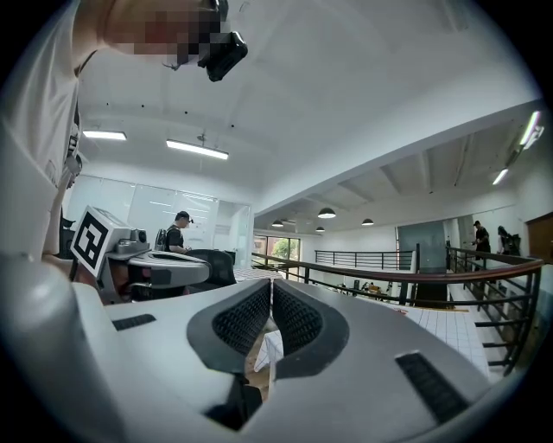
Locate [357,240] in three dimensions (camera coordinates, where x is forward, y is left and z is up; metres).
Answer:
(5.765, -4.155, -1.140)

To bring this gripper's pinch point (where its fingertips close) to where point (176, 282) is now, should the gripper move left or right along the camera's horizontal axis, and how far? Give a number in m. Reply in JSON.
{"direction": "left", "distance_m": 0.091}

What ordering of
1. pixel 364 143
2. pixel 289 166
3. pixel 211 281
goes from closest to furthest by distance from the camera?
pixel 211 281, pixel 364 143, pixel 289 166

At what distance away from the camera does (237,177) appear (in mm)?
3630

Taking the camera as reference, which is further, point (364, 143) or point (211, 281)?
point (364, 143)

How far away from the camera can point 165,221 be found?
267.2 centimetres

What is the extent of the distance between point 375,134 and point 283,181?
6.178 feet

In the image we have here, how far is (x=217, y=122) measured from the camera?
91.94 inches

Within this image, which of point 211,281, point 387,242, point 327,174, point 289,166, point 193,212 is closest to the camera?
point 211,281

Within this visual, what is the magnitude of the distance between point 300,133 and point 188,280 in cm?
293.4

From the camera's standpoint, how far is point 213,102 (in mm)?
1893

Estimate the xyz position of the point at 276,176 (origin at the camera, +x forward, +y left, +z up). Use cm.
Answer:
(306.2, -6.7, 98.7)

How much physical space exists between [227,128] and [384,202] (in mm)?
6374

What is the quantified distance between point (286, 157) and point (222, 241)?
277.8cm

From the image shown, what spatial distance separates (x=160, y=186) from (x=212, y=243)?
80.06 inches

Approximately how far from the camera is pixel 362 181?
3.928 m

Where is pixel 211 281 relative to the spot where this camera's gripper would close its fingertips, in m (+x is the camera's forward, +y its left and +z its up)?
(0.508, 0.321, -0.284)

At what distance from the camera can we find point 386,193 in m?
4.295

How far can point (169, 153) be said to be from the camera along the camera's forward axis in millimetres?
2774

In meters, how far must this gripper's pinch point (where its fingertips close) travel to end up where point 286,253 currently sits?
7.197

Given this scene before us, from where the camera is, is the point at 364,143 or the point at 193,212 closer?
the point at 364,143

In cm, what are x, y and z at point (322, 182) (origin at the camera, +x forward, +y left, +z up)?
(180.0, -72.0, 50.9)

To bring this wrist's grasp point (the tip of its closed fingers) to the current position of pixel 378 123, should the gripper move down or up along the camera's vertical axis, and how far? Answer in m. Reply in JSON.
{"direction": "up", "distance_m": 1.124}

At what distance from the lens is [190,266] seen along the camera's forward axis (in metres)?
0.130

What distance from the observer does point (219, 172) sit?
3.410 meters

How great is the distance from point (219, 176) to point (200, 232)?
1608 mm

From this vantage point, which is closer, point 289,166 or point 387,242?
point 289,166
